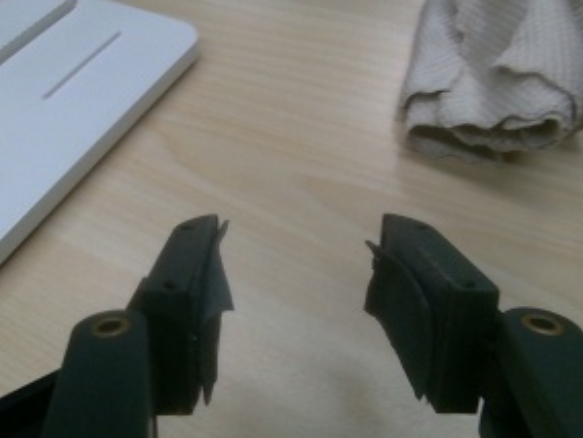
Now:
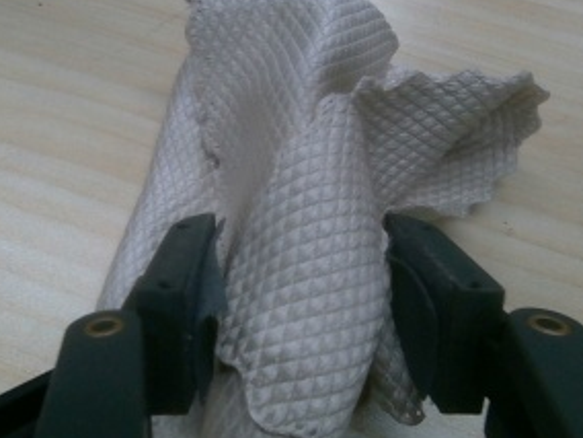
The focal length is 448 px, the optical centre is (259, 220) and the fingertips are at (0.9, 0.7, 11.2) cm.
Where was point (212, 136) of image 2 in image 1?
[458, 22]
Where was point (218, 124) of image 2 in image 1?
[464, 14]
